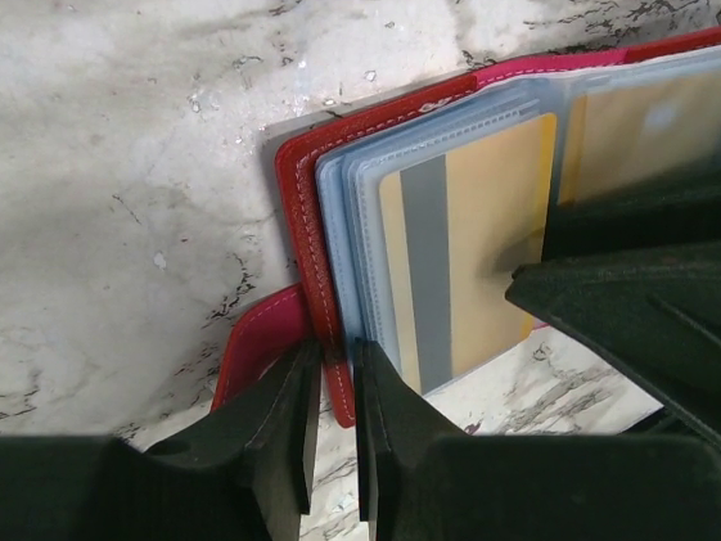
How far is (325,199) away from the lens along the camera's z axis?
119mm

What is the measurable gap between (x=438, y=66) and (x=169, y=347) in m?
0.098

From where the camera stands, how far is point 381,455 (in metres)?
0.070

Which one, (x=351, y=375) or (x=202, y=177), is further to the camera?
(x=351, y=375)

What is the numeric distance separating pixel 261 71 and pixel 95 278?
57 millimetres

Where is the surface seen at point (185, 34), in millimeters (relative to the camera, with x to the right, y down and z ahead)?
(-33, -44, 95)

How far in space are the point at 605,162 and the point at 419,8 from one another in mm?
74

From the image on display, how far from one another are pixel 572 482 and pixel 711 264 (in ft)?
0.365

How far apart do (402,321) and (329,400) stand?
42 millimetres

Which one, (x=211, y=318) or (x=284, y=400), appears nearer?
(x=284, y=400)

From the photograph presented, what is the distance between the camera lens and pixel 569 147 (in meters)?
0.145

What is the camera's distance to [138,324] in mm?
119

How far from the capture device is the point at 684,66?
0.453 ft

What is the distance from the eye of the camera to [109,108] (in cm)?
9.5

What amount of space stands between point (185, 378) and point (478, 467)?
116 mm

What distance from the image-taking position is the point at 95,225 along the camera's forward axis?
104 mm

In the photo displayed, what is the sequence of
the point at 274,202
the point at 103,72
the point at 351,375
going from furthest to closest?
1. the point at 351,375
2. the point at 274,202
3. the point at 103,72

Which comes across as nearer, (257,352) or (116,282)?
(116,282)

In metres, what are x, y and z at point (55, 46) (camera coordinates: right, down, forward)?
(-0.052, -0.038, 0.086)

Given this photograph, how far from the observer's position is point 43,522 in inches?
1.21

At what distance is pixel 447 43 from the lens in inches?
4.91

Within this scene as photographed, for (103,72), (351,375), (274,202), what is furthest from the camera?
(351,375)

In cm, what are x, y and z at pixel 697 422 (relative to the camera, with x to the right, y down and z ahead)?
(9.2, 4.2, 13.5)
